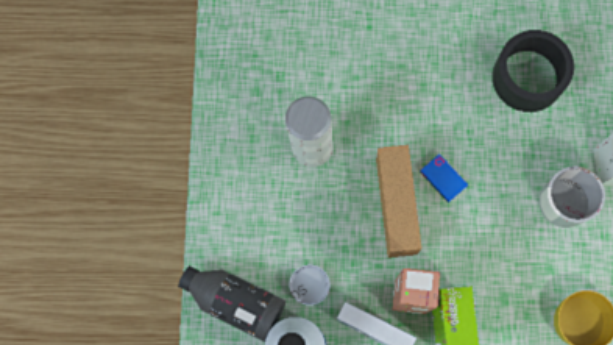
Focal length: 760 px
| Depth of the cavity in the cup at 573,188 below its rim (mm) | 50 |
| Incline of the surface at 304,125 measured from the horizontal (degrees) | 1 |
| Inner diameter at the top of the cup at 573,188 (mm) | 64 |
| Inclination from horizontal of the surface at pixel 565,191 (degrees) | 0 |
